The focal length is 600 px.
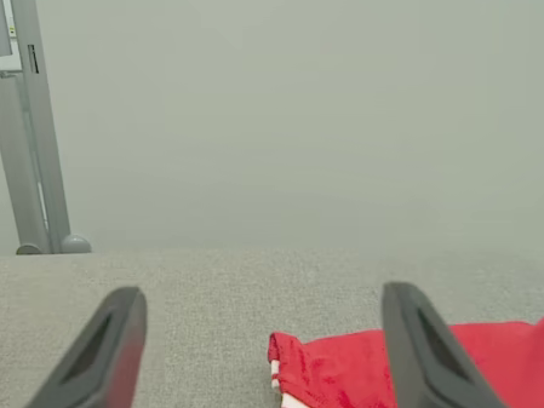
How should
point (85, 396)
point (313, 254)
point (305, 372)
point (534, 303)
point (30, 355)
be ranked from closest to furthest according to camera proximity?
1. point (85, 396)
2. point (305, 372)
3. point (30, 355)
4. point (534, 303)
5. point (313, 254)

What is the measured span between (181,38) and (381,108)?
27.6 cm

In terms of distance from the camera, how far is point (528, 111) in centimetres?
83.8

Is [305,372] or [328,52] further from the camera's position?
[328,52]

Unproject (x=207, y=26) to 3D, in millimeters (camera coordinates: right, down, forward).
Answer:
(-81, -221, 761)

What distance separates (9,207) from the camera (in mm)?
813

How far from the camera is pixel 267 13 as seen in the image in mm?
762

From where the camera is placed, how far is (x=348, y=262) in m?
0.499

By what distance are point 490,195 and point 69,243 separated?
60.8 centimetres

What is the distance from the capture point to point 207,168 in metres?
0.828

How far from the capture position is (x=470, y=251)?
542 mm

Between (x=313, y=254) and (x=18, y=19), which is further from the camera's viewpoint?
(x=18, y=19)

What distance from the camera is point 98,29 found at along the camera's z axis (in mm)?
753

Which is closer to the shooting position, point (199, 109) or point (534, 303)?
point (534, 303)

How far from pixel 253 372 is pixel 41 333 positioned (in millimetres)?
144

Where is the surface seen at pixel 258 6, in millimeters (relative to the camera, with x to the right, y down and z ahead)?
(-17, -242, 760)

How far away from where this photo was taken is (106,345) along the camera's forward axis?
0.090 metres

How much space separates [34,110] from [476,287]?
59.3cm

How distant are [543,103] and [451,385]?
0.840 m

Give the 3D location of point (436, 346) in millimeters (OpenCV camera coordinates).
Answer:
(25, 22, 91)

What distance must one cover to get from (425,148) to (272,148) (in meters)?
0.212

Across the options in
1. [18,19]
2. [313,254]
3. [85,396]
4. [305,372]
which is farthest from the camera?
[18,19]

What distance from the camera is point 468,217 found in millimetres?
887
